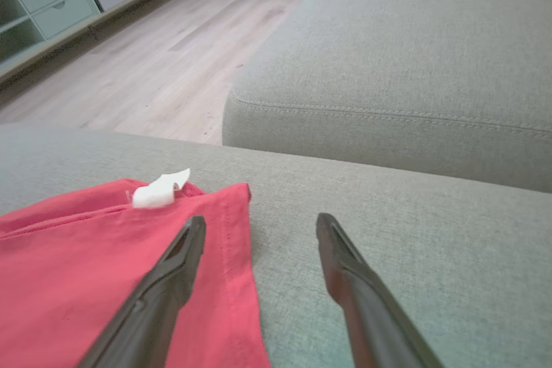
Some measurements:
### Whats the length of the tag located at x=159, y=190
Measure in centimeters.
4 centimeters.

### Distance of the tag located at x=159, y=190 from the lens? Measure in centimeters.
17 centimeters.

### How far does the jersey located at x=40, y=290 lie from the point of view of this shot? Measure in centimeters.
14 centimeters.

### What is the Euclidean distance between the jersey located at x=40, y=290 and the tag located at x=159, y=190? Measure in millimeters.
83 millimeters.

